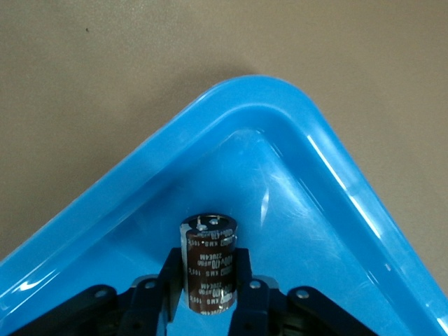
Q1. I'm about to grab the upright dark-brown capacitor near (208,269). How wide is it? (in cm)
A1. I'd say 2.7 centimeters.

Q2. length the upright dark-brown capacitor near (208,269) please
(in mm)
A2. I'd say 52 millimeters.

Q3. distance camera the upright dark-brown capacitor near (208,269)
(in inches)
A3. Close to 5.4 inches.

